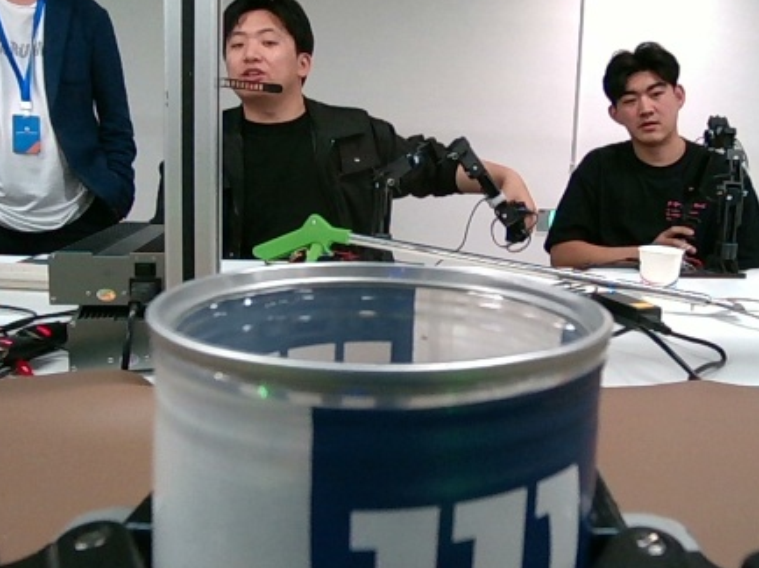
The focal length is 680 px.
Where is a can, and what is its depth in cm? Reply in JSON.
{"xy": [377, 433], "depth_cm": 9.5}
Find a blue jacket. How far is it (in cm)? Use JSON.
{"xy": [88, 109], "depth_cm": 162.2}
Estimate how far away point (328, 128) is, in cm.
157.7
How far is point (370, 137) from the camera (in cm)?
162.6
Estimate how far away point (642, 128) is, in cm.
168.9
